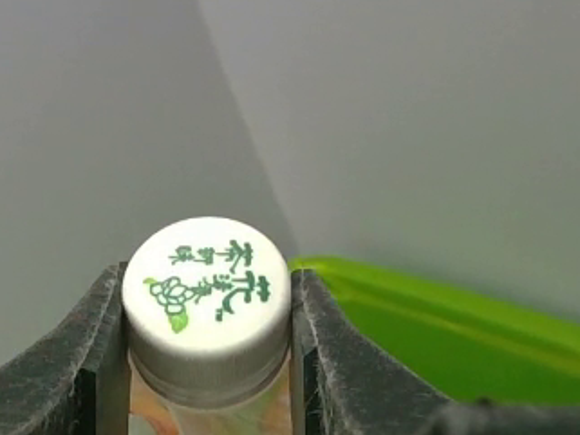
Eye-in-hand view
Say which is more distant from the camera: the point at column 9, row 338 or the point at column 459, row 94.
point at column 9, row 338
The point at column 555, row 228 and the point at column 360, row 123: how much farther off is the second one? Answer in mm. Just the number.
73
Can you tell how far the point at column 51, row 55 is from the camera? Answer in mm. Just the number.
460
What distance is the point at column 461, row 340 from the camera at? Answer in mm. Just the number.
452
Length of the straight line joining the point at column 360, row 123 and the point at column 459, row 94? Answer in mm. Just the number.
91
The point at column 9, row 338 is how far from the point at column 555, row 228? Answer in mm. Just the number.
358
